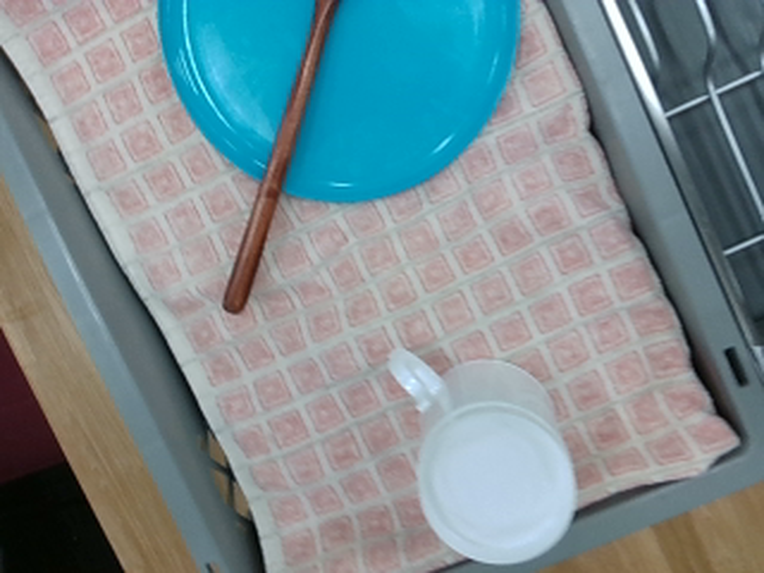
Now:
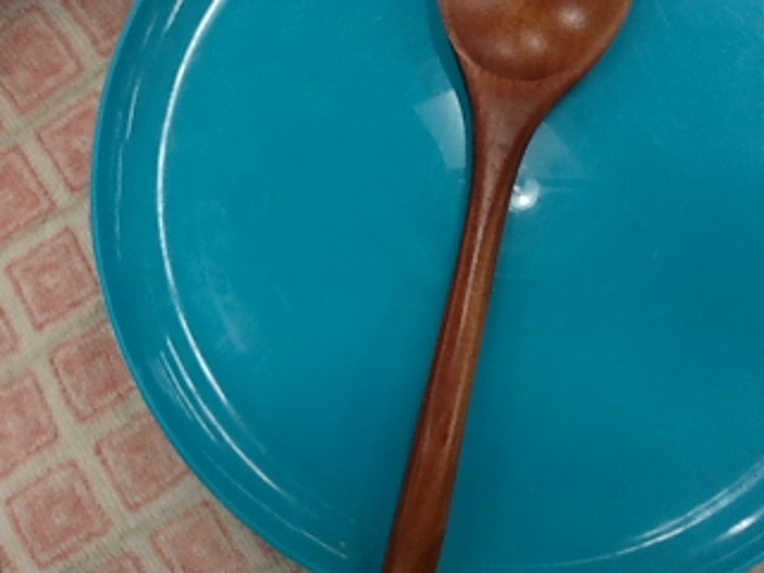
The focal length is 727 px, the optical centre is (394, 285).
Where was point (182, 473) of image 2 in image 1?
[193, 130]
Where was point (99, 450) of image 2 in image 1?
[159, 117]
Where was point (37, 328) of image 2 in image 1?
[133, 61]
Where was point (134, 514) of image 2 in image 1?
[173, 145]
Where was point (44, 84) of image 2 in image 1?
out of view
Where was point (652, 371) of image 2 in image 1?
[385, 105]
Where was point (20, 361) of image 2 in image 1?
[126, 75]
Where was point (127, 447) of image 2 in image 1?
[170, 117]
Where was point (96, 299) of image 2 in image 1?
[159, 51]
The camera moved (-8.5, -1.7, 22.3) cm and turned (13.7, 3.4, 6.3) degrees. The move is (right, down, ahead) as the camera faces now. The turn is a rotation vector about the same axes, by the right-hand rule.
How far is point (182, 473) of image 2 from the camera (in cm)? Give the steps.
In image 1: (193, 130)
Lens distortion: small
With the camera's turn undone = (193, 130) rotated by (-13.7, -3.4, -6.3) degrees = (143, 330)
Disparity in y = 330 - 473 = -143 px
Pixels from centre = 330 - 285 = 45 px
Depth = (focal length · move down - pixels from centre · move ahead) / disparity = (727 · (-1.7) - 45 · 22.3) / (-143) = (-1235.9 - 1003.5) / (-143) = -2239.4 / (-143) = 15.7 cm
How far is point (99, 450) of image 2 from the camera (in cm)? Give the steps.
In image 1: (159, 117)
Lens distortion: small
With the camera's turn undone = (159, 117) rotated by (-13.7, -3.4, -6.3) degrees = (108, 321)
Disparity in y = 321 - 450 = -129 px
Pixels from centre = 321 - 285 = 36 px
Depth = (focal length · move down - pixels from centre · move ahead) / disparity = (727 · (-1.7) - 36 · 22.3) / (-129) = (-1235.9 - 802.8) / (-129) = -2038.7 / (-129) = 15.8 cm
